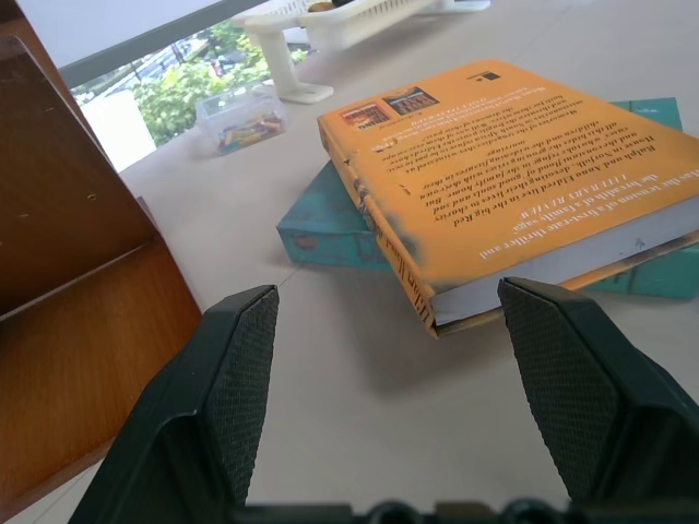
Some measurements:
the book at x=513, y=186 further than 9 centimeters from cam yes
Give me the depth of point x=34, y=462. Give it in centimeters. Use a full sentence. From the lens, point x=34, y=462 is about 20.9 centimeters away.
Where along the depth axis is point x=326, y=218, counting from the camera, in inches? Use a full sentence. The z-distance from the camera to point x=326, y=218 is 10.4 inches.
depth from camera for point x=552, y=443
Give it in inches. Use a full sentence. Point x=552, y=443 is at a depth of 3.1 inches.
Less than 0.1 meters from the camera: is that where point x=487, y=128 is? no
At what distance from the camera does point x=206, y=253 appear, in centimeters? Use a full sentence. Point x=206, y=253 lies at roughly 31.8 centimeters from the camera.
